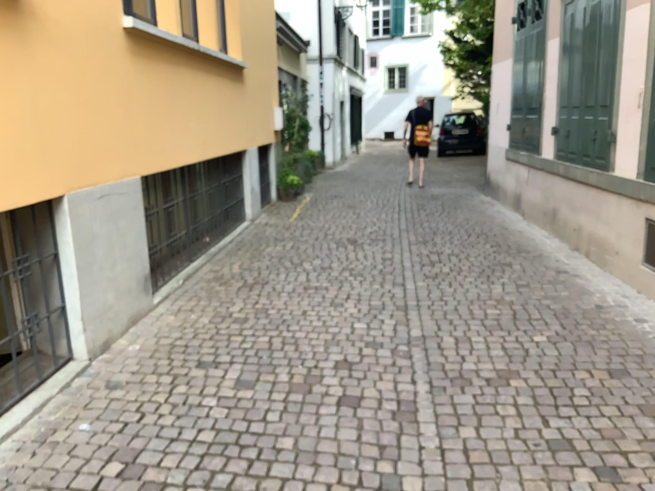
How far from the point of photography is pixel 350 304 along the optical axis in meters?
4.34

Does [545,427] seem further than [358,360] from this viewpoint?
No

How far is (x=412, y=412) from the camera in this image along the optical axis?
2807 mm

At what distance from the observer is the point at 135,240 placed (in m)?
3.93

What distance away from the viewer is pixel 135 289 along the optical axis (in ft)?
12.9

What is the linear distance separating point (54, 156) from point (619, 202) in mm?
4511

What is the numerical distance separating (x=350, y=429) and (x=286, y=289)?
7.11 feet

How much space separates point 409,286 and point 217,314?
5.46ft

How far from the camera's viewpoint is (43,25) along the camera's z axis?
2869 mm

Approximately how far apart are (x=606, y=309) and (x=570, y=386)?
1.38 meters

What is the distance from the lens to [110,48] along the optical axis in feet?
11.8

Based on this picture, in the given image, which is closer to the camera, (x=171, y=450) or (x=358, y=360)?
(x=171, y=450)

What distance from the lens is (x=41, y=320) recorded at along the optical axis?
3145 mm

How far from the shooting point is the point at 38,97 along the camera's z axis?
9.27 feet

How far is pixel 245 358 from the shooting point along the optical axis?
3406 mm

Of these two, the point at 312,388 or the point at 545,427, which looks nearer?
the point at 545,427

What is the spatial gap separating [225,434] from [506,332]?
2050 mm

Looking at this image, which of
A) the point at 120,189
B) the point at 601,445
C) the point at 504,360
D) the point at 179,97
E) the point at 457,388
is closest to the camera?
the point at 601,445

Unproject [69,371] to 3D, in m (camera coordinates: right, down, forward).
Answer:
(-1.47, 0.73, 3.19)

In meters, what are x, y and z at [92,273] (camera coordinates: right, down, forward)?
(-1.40, 0.17, 3.36)

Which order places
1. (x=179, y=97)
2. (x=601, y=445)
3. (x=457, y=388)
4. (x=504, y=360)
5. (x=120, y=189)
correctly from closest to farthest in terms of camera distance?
1. (x=601, y=445)
2. (x=457, y=388)
3. (x=504, y=360)
4. (x=120, y=189)
5. (x=179, y=97)

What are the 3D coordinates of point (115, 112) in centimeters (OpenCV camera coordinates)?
(-137, -88, 365)

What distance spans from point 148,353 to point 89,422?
80 cm
